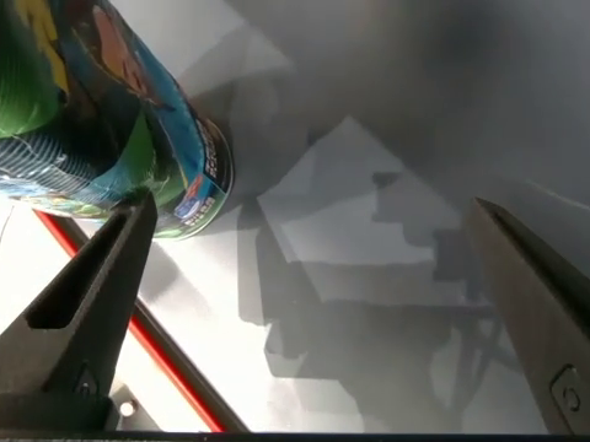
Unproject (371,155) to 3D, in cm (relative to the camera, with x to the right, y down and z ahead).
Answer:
(4.1, -3.6, 21.8)

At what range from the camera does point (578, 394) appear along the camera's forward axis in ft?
0.253

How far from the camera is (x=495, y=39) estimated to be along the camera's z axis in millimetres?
227

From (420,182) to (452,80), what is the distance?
0.204 feet

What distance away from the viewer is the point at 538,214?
0.687 ft

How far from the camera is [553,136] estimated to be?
8.53 inches

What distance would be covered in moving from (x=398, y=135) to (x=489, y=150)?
0.049m

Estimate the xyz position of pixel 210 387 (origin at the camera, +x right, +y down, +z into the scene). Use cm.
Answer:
(-4.1, 8.2, 19.6)

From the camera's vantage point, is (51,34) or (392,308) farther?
(392,308)

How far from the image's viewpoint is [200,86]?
23.0cm

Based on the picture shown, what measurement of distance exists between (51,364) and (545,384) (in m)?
0.098

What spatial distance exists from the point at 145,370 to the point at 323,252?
0.358ft

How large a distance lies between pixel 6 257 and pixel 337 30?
0.747 ft

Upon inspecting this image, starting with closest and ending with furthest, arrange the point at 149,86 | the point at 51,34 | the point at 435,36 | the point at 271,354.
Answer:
the point at 51,34
the point at 149,86
the point at 271,354
the point at 435,36

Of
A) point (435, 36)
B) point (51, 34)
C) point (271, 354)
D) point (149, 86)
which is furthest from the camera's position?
point (435, 36)

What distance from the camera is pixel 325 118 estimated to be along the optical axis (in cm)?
22.3

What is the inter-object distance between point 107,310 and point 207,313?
11.9 cm

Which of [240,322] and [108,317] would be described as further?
[240,322]

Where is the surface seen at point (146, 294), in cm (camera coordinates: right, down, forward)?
(-7.7, 3.8, 20.6)

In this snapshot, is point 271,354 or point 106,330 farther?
point 271,354

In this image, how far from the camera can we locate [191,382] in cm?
19.6

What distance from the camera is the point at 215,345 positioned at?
0.656 feet

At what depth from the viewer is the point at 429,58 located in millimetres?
227
